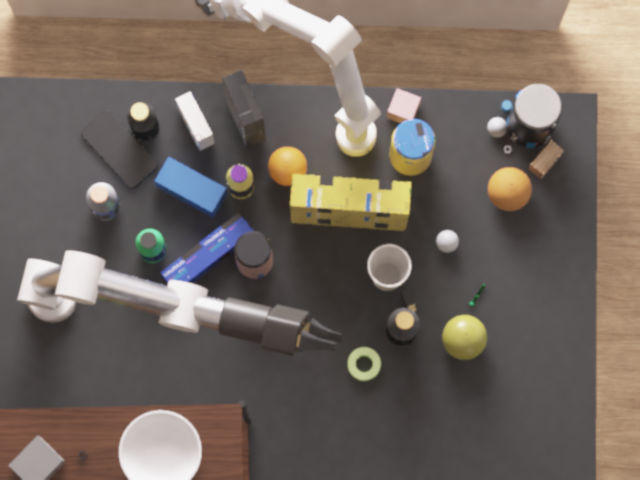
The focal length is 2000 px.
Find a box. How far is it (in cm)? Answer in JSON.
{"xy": [244, 108], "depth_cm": 352.2}
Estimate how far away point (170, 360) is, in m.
3.611
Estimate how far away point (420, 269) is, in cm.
364.2
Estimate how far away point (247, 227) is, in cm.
361.5
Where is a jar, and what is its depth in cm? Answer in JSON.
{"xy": [534, 116], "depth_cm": 354.3}
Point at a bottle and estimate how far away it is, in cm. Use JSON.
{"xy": [402, 327], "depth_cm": 347.4}
